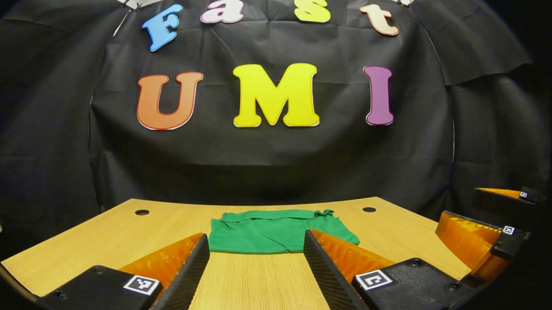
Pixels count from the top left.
Judging by depth only, is the green shirt at (280, 231) nearer to the viewer than the surface at (186, 142)? Yes or no? yes
Judging by depth only, is the surface at (300, 257) nearer to the viewer than the surface at (330, 173)? Yes or no? yes
Judging by depth only, is the surface at (369, 214) nearer to the viewer than the surface at (313, 83)? Yes or no? yes
Camera-to-surface at (355, 133) range? Answer in cm. around 66.3 cm
What depth does the camera see the surface at (350, 22) at? Answer in cm. around 63.6 cm
Taking depth into account, what's the distance between the green shirt at (280, 231) and the surface at (369, 214)? Answer in cm. around 30.7 cm
